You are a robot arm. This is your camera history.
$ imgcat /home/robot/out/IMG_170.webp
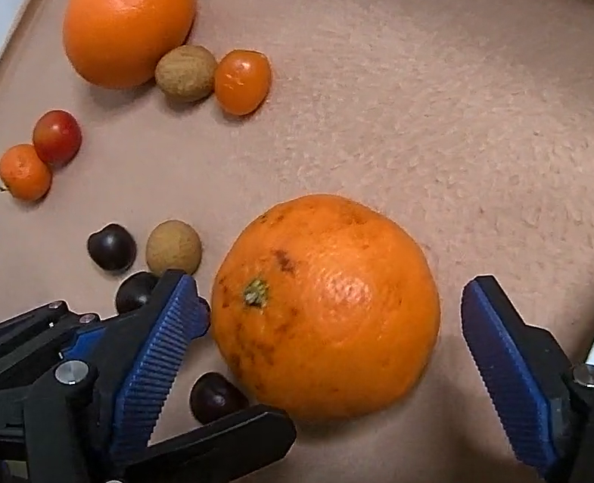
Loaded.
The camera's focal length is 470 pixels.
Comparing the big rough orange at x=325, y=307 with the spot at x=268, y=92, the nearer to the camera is the big rough orange at x=325, y=307.
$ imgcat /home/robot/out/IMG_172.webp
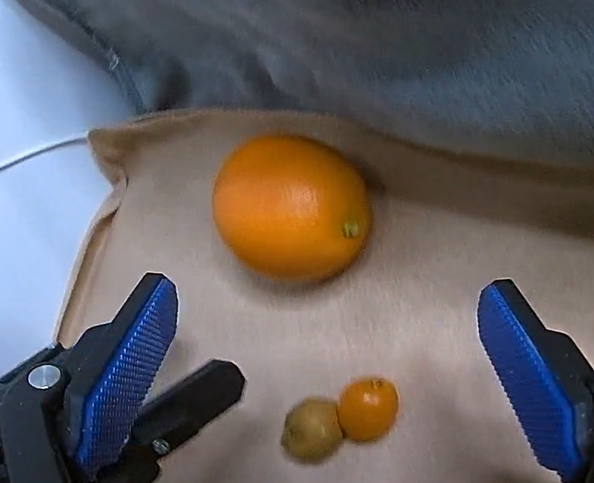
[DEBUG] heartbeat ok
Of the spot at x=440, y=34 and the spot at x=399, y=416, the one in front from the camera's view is the spot at x=440, y=34.
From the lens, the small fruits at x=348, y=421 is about 17 centimeters away.
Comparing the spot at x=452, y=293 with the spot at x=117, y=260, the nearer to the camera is the spot at x=452, y=293.
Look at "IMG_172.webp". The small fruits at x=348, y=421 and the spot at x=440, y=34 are 14 centimeters apart.
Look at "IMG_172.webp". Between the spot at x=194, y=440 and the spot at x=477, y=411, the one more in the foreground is the spot at x=477, y=411.
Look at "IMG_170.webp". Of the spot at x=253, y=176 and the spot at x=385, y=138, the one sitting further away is the spot at x=253, y=176.
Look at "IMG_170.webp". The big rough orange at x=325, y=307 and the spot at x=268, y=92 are 10 centimeters apart.
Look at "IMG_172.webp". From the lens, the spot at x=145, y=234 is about 29 centimeters away.
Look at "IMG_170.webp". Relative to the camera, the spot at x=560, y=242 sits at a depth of 13 centimeters.
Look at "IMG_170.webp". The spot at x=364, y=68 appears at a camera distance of 17 centimeters.
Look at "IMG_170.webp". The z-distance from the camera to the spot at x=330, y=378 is 12 centimeters.
